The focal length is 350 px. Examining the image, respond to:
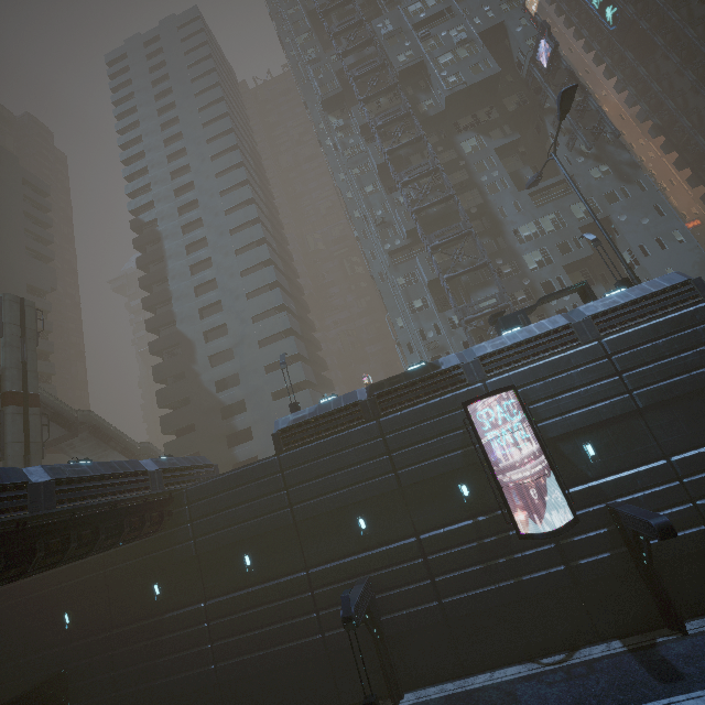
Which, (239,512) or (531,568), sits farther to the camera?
(239,512)

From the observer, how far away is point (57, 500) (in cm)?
1447

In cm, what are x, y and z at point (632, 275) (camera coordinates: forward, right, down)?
(2098, 1669, -456)

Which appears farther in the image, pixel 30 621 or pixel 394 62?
pixel 394 62

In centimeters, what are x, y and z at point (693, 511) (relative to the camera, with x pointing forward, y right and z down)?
(1526, 1476, 689)

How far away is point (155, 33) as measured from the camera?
54.9 metres

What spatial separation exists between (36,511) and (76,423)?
20.4m

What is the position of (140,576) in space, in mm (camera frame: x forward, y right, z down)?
(20125, -12106, 12798)

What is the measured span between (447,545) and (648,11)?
6143cm

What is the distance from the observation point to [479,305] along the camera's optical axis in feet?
106

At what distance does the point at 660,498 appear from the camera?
51.2 ft

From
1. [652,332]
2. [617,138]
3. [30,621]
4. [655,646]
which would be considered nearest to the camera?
[655,646]

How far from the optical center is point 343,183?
44250mm

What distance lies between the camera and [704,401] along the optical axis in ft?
53.5

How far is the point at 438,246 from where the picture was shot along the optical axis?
33.5m

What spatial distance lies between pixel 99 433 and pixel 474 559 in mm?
33187

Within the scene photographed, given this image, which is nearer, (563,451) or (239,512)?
(563,451)

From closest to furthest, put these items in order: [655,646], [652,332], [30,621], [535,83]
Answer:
1. [655,646]
2. [652,332]
3. [30,621]
4. [535,83]

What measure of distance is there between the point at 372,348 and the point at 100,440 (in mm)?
46297

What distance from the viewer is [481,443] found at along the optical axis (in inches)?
681

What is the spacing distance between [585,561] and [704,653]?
4090mm

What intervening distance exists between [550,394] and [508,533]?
6961 mm

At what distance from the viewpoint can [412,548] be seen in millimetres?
17266
